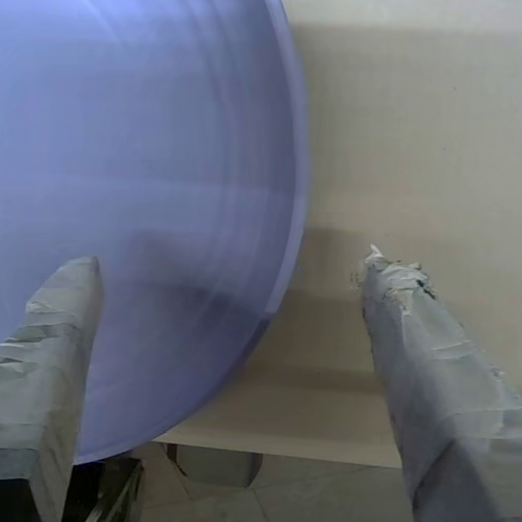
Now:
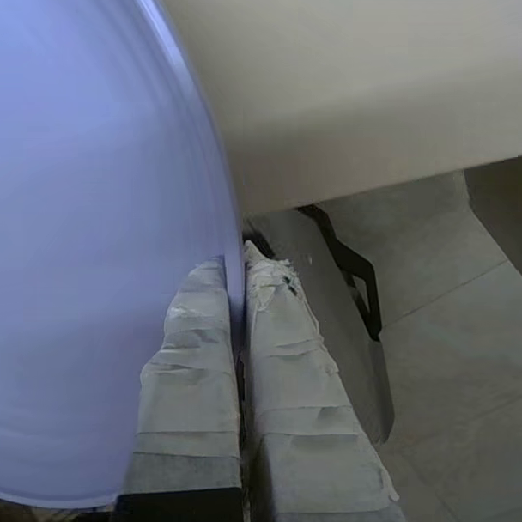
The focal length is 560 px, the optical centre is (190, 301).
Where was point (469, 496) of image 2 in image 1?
out of view
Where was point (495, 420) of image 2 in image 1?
[342, 481]
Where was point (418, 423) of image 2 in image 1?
[277, 468]
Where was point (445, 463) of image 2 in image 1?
[289, 507]
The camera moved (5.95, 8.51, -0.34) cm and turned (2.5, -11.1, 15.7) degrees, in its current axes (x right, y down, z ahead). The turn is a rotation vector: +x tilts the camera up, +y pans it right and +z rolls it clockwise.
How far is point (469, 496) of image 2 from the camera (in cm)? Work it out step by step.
Match in image 1: out of view, so can't triangulate
Estimated depth ≈ 146.8 cm
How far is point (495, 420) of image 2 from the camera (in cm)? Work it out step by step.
Match in image 1: (342, 481)
Lens distortion: small
With the camera's turn undone = (342, 481) rotated by (-2.5, 11.1, -15.7) degrees = (521, 456)
Shift in y = 456 − 420 = 36 px
Pixels from centre = 456 − 301 = 155 px
Depth = (focal length × move down − pixels from centre × move ahead) / shift = (560 × 8.51 − 155 × (-0.34)) / 36 = (4765.6 − (-52.7)) / 36 = 4818.3 / 36 = 133.8 cm
